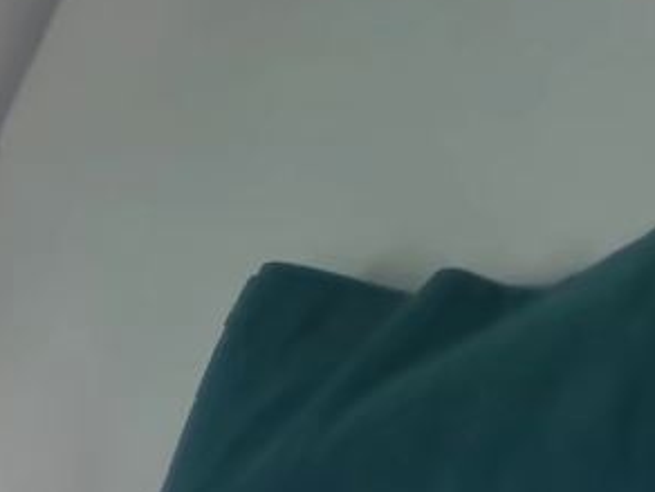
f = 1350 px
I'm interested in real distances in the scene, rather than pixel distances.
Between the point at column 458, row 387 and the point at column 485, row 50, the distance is 5.8 in.
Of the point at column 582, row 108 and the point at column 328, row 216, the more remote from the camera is the point at column 328, row 216.
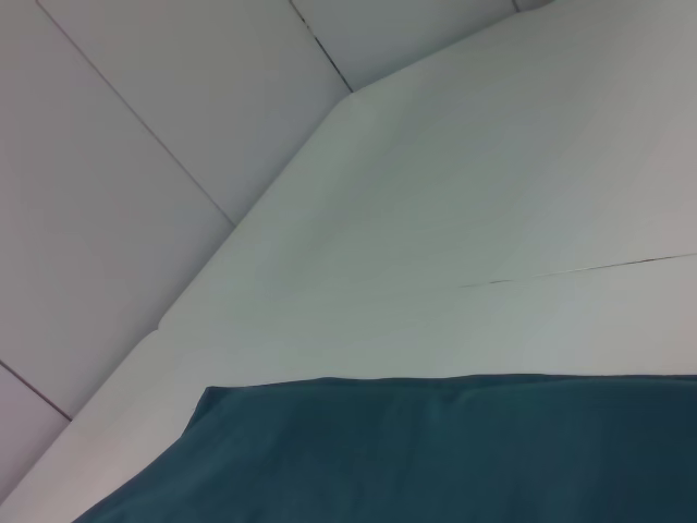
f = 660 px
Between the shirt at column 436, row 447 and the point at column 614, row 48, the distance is 19.5 in.
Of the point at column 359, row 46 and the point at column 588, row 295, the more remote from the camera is the point at column 359, row 46.
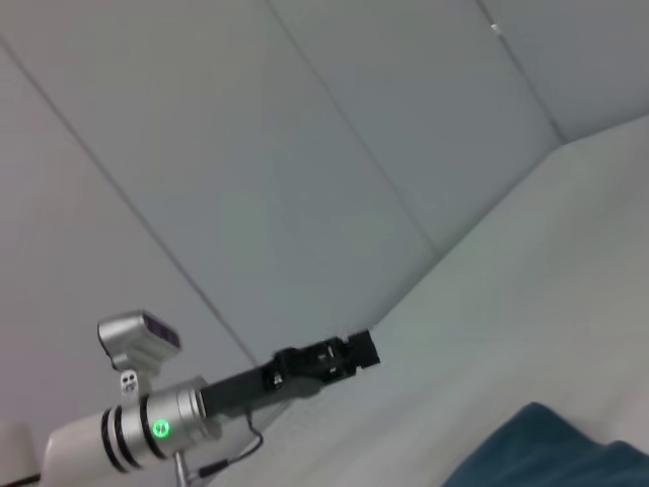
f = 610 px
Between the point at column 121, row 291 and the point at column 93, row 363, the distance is 4.0 in.
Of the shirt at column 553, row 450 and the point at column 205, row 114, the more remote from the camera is the point at column 205, row 114.
